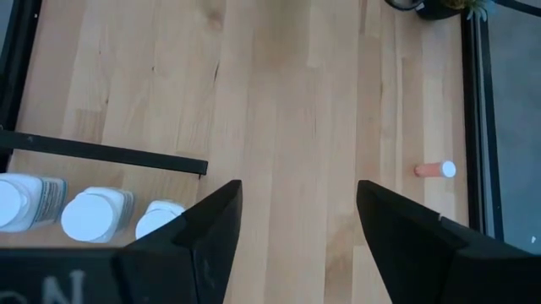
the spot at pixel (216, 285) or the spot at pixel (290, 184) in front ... spot at pixel (216, 285)
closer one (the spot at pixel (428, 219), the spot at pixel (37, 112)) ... spot at pixel (428, 219)
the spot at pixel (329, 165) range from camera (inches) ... 17.4
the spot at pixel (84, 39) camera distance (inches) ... 14.5
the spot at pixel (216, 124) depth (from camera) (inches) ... 15.8
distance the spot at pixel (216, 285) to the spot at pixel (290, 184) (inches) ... 13.5
